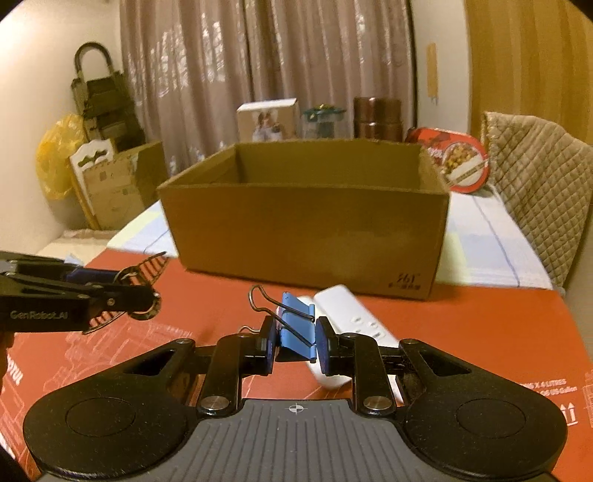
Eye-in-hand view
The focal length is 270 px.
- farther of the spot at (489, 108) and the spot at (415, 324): the spot at (489, 108)
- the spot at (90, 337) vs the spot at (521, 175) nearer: the spot at (90, 337)
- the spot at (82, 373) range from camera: 0.23 m
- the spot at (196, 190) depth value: 0.29 m
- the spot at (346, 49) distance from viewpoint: 1.11 m
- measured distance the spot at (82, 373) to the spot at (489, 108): 0.93 m
